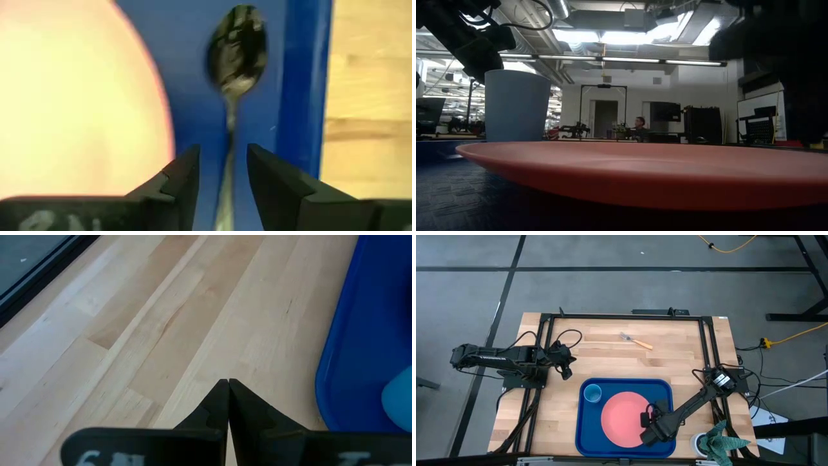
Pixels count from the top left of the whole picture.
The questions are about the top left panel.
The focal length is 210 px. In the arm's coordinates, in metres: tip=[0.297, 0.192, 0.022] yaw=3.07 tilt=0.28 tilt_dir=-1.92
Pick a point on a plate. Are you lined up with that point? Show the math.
Plate: at (77, 96)
Going straight down, the gripper lands at: (218, 139)
Error right in the picture ≈ -0.087 m
Error up in the picture ≈ 0.029 m
Picture right, in the arm's axes = (cos(yaw), sin(yaw)) = (cos(3.07), sin(3.07)) = (-0.997, 0.072)
Picture up, in the arm's axes = (-sin(yaw), cos(yaw)) = (-0.072, -0.997)
Move = error right × picture right + error up × picture up = -0.087 × (-0.997, 0.072) + 0.029 × (-0.072, -0.997) = (0.085, -0.035) m
New position = tip + move = (0.297, 0.192) + (0.085, -0.035) = (0.382, 0.157) m
Length of the move = √(0.085² + (-0.035)²) = 0.092 m
Lined up (within 0.02 m)? 0.092 ≥ 0.02, so no
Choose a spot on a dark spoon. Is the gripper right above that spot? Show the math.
Dark spoon: at (238, 52)
Going straight down, the gripper lands at: (218, 139)
Error right in the picture ≈ 0.009 m
Error up in the picture ≈ 0.055 m
Picture right, in the arm's axes = (cos(yaw), sin(yaw)) = (cos(3.07), sin(3.07)) = (-0.997, 0.072)
Picture up, in the arm's axes = (-sin(yaw), cos(yaw)) = (-0.072, -0.997)
Move = error right × picture right + error up × picture up = 0.009 × (-0.997, 0.072) + 0.055 × (-0.072, -0.997) = (-0.013, -0.054) m
New position = tip + move = (0.297, 0.192) + (-0.013, -0.054) = (0.284, 0.138) m
Length of the move = √((-0.013)² + (-0.054)²) = 0.056 m
Lined up (within 0.02 m)? 0.056 ≥ 0.02, so no
